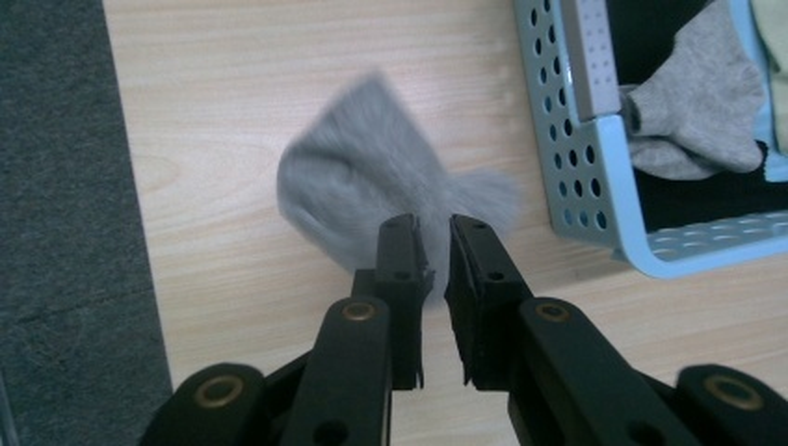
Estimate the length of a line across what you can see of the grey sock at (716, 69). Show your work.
Real size ≈ 6.9 cm
Edge pixels: (686, 150), (733, 25)
Size in the image = √((733 − 686)² + (150 − 25)²) = 134 px
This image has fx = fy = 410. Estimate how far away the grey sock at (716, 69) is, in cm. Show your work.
Distance from the camera = focal length × real size ÷ size in the image = 410 × 6.9 ÷ 134 = 21.1 cm
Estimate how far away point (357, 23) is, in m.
0.22
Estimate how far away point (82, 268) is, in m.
0.82
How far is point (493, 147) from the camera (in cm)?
23.0
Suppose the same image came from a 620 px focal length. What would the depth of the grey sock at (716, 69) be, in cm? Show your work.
Distance from the camera = focal length × real size ÷ size in the image = 620 × 6.9 ÷ 134 = 31.9 cm
